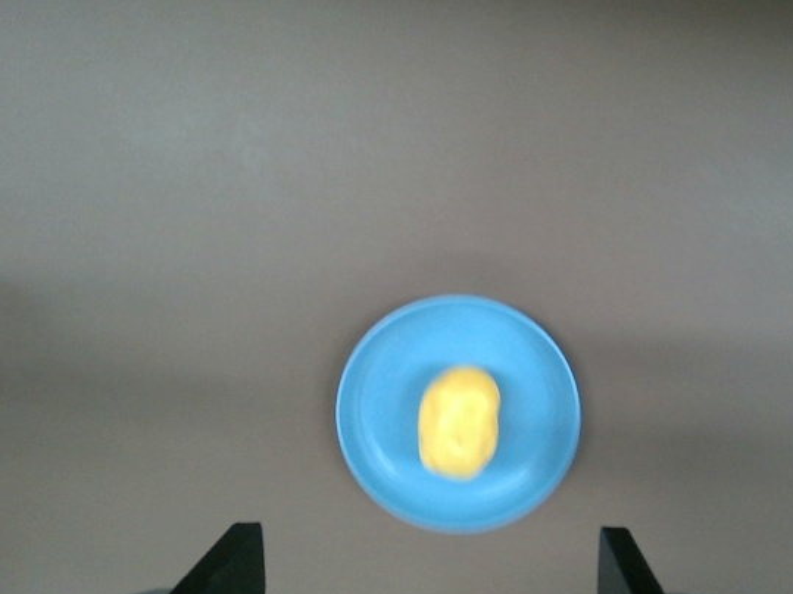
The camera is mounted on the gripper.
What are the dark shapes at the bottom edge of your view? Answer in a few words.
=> Your gripper's fingers
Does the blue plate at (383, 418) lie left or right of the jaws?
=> Left.
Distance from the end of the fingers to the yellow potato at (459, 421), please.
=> 26.9 cm.
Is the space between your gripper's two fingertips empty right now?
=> Yes, nothing is held between your fingertips.
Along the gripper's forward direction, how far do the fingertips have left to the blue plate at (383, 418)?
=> 31.2 cm.
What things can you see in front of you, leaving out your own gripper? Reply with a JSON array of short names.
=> ["blue plate", "yellow potato-like object", "grey surface"]
